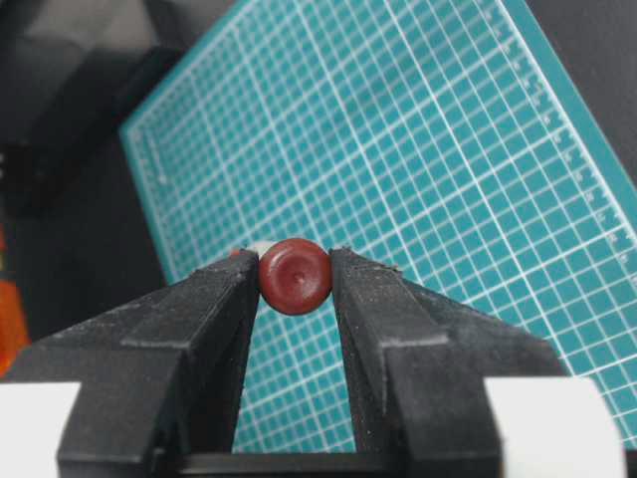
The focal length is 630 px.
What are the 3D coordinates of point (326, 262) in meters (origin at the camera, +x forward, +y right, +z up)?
(0.154, 0.005, -0.007)

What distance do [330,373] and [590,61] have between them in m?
0.209

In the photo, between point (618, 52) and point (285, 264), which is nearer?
point (285, 264)

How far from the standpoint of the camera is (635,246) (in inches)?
10.26

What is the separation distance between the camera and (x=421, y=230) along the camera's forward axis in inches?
12.79

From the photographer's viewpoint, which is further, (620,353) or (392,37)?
(392,37)

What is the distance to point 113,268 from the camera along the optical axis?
50.6 centimetres

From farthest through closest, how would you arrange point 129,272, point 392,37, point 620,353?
point 129,272, point 392,37, point 620,353

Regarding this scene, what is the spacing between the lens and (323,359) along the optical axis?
14.36 inches

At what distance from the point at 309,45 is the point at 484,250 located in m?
0.163

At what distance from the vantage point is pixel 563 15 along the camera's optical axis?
11.08 inches

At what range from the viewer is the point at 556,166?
281 mm

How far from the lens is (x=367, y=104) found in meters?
0.348

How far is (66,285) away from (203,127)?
217 mm

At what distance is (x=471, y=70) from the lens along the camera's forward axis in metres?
0.308

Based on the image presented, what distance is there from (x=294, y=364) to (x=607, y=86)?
22.5 cm

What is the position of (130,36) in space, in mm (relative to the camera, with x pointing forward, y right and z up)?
(454, -126, 143)

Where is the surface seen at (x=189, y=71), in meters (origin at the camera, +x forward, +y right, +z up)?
(0.446, -0.083, 0.115)

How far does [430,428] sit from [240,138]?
1.185ft

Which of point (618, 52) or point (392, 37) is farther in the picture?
point (392, 37)

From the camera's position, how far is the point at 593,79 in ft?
0.894

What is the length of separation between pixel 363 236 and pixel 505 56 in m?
0.117

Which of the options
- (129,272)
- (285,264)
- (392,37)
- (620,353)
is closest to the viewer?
(285,264)
